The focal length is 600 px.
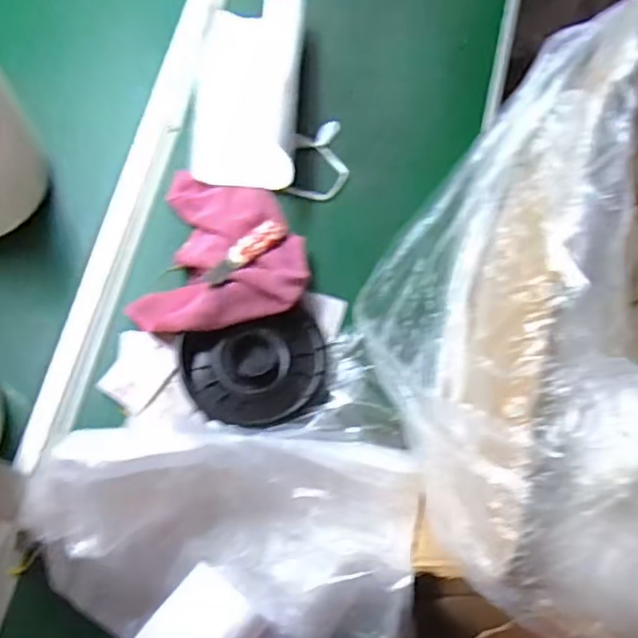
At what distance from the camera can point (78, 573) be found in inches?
18.78

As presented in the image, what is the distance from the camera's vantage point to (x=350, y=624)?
49.0 cm

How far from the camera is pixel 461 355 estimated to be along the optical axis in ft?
1.830

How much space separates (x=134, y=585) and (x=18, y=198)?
1.301 ft

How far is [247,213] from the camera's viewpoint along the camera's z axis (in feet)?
2.147

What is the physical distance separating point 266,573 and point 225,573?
37 mm

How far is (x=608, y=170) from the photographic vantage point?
50.8 cm

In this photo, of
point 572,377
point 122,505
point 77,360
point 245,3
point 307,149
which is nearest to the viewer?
point 572,377

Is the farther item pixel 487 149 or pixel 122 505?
pixel 487 149

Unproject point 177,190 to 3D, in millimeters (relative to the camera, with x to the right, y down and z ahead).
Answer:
(-150, -127, 651)

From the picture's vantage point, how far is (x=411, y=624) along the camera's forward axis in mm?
500

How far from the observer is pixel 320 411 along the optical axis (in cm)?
56.5

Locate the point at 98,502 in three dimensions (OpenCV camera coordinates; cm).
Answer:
(-17.5, 14.6, 44.6)

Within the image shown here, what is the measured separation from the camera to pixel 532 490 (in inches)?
14.86

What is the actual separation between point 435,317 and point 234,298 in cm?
19.9

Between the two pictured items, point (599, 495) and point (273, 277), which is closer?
point (599, 495)

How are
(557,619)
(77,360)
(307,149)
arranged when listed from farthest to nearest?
(307,149) → (77,360) → (557,619)

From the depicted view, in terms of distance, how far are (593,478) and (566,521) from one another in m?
0.031

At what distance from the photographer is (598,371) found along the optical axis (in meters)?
0.410

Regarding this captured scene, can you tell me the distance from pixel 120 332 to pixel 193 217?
0.475 ft

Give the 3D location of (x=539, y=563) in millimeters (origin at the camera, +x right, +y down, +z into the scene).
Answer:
(139, 156, 366)

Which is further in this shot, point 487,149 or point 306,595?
point 487,149

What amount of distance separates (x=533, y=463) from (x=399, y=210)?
1.169 ft
